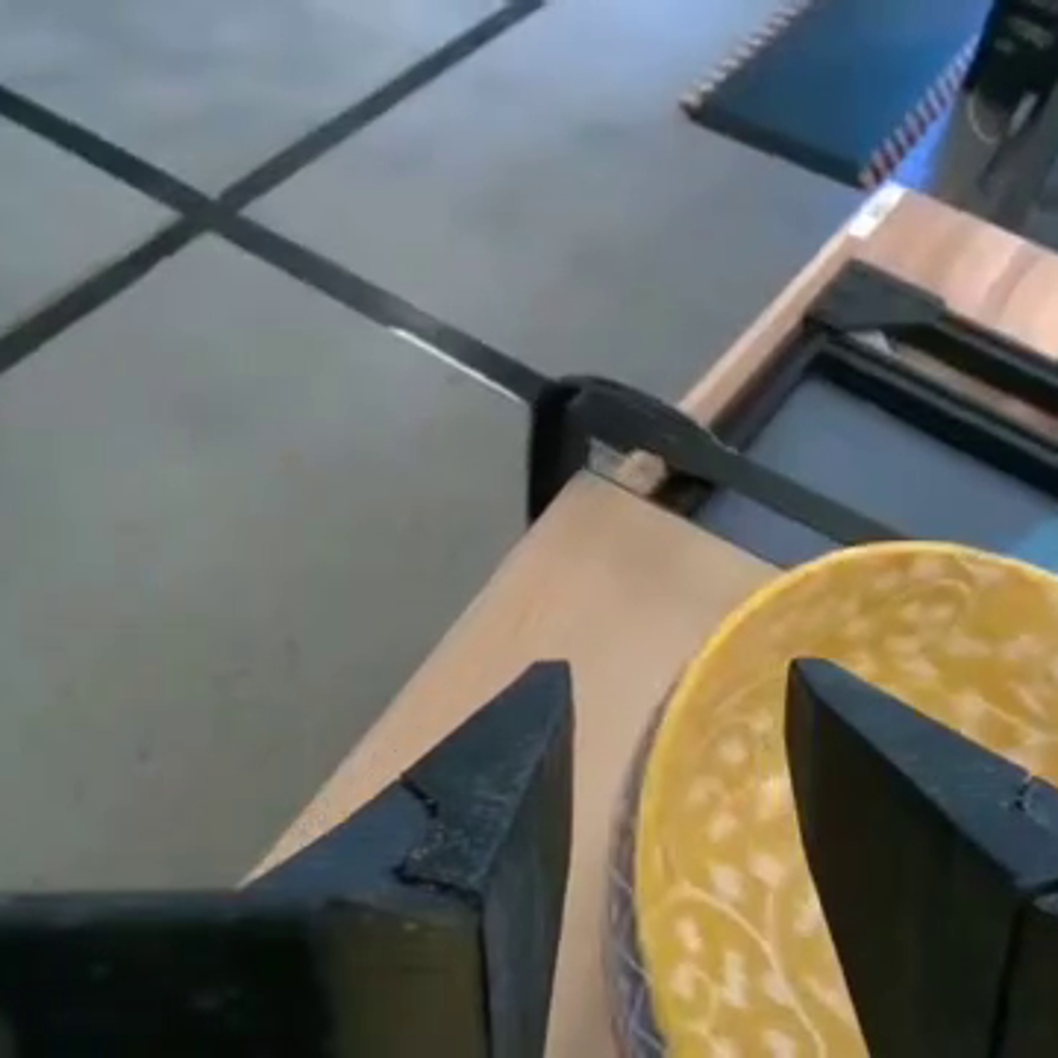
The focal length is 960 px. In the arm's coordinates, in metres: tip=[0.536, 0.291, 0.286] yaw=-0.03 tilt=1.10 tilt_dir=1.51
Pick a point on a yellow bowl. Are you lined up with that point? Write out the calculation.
Yellow bowl: at (968, 630)
Where the gripper would land if lowered straight down: (613, 1015)
Offset right in the picture ≈ 0.065 m
Offset up in the picture ≈ 0.052 m
Picture right, in the arm's axes = (cos(yaw), sin(yaw)) = (cos(-0.03), sin(-0.03)) = (1.000, -0.030)
Picture up, in the arm's axes = (-sin(yaw), cos(yaw)) = (0.030, 1.000)
Move = offset right * picture right + offset up * picture up = 0.065 * (1.000, -0.030) + 0.052 * (0.030, 1.000) = (0.067, 0.050) m
Goal = tip + move = (0.536, 0.291) + (0.067, 0.050) = (0.603, 0.341) m
Length of the move = sqrt(0.067^2 + 0.050^2) = 0.084 m
Lined up (within 0.02 m)? 0.084 >= 0.02, so no
